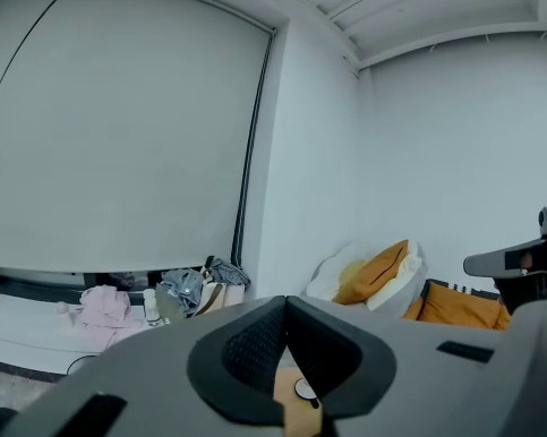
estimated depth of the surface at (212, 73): 85.5 centimeters.
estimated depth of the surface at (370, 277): 73.5 centimeters.
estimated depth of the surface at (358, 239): 141.1 centimeters.
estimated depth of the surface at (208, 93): 87.4 centimeters.
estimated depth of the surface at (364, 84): 134.2 centimeters.
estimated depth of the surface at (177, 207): 88.2 centimeters.
